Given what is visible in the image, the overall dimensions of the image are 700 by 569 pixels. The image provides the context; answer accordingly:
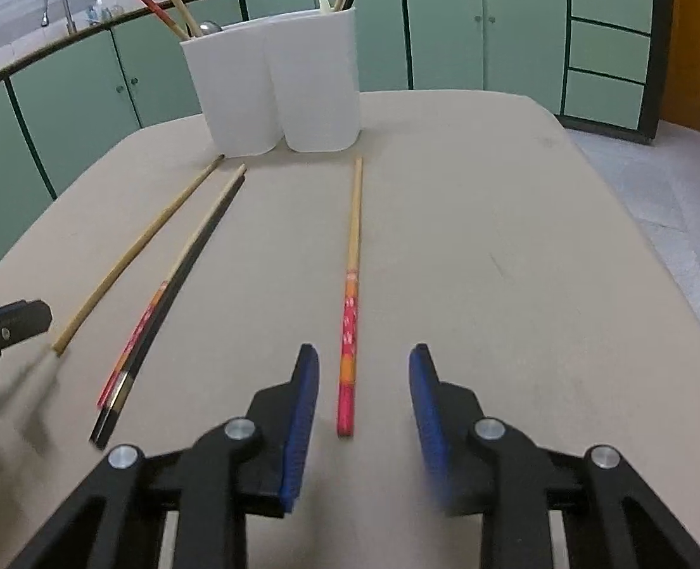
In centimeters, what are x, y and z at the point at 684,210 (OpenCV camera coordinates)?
(116.6, -24.1, 96.2)

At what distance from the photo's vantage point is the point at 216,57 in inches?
10.65

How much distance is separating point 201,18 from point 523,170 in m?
1.946

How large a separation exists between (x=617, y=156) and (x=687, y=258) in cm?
63.7

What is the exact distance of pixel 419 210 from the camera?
0.244 metres

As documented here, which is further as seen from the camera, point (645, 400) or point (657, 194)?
point (657, 194)

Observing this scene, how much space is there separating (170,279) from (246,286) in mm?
53

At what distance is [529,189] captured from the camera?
24.7cm

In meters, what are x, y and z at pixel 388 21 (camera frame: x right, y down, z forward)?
(0.169, -1.204, 1.483)

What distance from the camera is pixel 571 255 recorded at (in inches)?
7.72

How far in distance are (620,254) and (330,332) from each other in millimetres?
173

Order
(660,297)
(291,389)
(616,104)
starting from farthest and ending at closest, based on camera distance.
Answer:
1. (616,104)
2. (660,297)
3. (291,389)

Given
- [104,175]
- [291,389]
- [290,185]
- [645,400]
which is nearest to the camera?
[291,389]

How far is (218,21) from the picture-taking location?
1595 mm

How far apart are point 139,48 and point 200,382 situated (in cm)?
171.0

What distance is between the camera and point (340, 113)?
1.000 ft

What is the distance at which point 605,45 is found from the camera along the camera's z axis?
1.107 m

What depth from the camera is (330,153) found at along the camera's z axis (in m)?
0.325

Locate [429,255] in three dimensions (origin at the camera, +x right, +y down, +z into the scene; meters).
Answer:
(0.044, -0.016, 0.212)

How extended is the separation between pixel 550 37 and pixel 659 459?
5.591 ft

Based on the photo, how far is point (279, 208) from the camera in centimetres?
26.8

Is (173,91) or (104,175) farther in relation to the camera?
(173,91)

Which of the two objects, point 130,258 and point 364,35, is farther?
point 364,35
